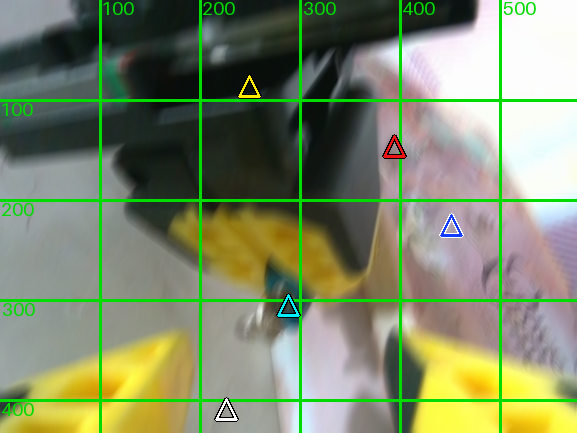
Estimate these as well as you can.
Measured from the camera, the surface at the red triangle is 16.6 cm away.
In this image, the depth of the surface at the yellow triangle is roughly 6.1 cm.
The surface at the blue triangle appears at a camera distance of 16.5 cm.
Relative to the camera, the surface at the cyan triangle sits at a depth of 10.6 cm.
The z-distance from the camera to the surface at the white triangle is 15.0 cm.
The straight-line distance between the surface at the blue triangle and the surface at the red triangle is 4.6 cm.
